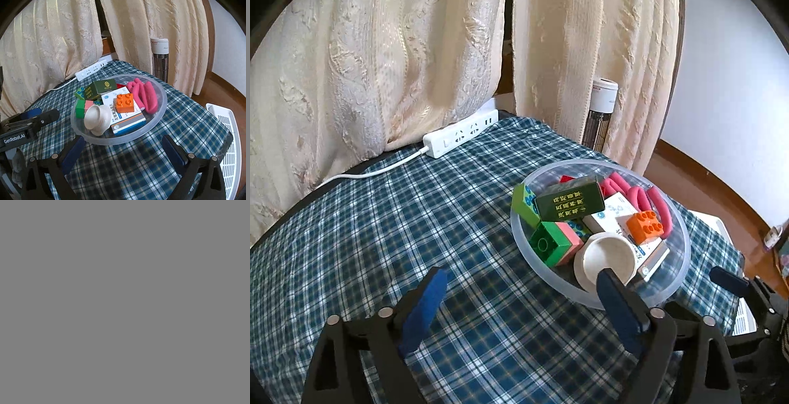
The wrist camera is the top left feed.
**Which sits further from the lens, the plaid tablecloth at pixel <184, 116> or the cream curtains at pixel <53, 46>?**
the cream curtains

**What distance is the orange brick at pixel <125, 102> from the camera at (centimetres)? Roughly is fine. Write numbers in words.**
seventeen centimetres

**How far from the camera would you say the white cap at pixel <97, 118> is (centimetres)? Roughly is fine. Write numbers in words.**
seventeen centimetres

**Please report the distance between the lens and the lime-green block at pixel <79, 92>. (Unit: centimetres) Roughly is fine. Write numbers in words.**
twenty-three centimetres

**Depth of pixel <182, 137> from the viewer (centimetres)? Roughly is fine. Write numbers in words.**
fourteen centimetres

